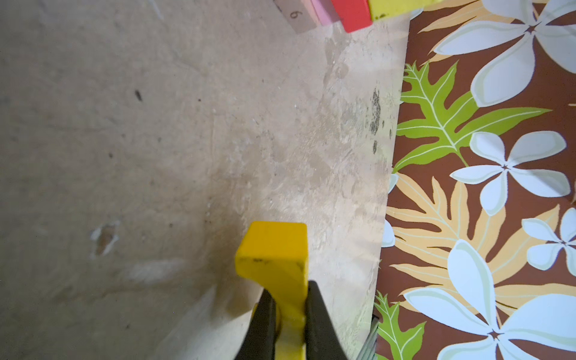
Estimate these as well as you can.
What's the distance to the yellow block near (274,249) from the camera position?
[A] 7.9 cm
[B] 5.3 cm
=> [A] 7.9 cm
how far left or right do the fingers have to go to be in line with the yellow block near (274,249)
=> left by 0.4 cm
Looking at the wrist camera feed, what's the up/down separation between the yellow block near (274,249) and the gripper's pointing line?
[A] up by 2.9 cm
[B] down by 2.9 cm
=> [A] up by 2.9 cm
